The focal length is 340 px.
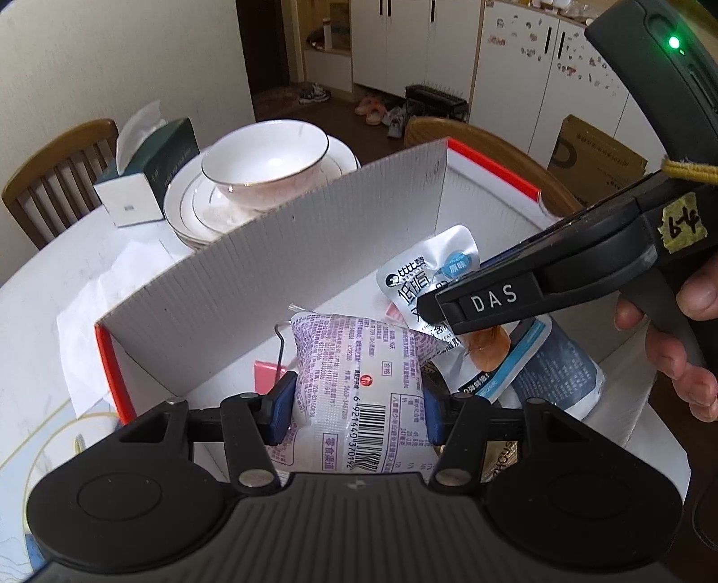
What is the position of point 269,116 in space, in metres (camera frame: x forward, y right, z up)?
(2.197, -0.648, 1.368)

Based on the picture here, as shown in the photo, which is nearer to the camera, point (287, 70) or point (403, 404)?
point (403, 404)

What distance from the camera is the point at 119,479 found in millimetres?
49

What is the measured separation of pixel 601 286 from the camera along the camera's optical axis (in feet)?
0.244

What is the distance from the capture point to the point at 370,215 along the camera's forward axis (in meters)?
0.241

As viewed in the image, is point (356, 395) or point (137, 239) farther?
point (137, 239)

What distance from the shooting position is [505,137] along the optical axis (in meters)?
1.566

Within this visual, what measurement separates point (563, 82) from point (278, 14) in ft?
7.530

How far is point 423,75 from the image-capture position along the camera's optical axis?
1.678 metres

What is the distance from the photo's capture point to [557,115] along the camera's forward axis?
1.250 metres

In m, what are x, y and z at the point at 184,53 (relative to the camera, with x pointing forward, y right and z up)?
(0.746, -0.540, 0.776)

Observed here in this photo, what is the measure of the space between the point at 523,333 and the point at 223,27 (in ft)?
3.946

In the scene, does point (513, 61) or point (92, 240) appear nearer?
point (92, 240)

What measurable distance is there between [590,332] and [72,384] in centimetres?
45.1

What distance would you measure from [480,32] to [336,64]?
127.0cm

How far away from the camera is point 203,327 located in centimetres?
19.9

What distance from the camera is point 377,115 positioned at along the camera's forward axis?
6.655ft
